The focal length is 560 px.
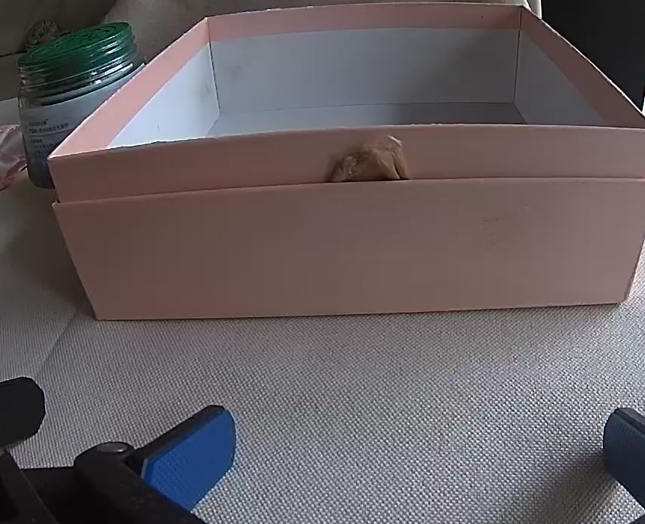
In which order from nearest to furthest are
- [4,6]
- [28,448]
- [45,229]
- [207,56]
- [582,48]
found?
[28,448] → [45,229] → [207,56] → [582,48] → [4,6]

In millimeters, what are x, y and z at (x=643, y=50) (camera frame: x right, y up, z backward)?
(582, 406, -873)

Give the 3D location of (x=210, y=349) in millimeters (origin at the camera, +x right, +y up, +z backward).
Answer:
(-39, -30, -189)

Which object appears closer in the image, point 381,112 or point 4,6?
point 381,112

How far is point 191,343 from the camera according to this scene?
0.629 ft

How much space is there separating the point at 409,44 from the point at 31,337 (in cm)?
26.2

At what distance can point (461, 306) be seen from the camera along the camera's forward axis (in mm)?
187

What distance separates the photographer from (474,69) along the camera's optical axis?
0.326 metres

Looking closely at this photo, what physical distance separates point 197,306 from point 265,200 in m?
0.052

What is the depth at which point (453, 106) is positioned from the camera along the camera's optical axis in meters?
0.334

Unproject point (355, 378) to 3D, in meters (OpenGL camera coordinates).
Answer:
(0.010, -0.036, -0.172)

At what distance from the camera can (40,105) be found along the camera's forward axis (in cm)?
25.2

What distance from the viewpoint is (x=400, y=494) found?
0.137 m

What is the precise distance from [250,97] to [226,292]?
196 mm

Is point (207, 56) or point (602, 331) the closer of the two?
point (602, 331)

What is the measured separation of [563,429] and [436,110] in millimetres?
236

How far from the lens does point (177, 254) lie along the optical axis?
183 millimetres

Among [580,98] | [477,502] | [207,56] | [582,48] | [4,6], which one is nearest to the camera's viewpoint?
[477,502]

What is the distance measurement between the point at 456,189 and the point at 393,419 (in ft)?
0.228

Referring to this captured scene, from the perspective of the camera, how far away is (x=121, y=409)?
0.170 metres

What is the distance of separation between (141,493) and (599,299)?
0.541 feet

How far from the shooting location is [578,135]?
14.9 centimetres
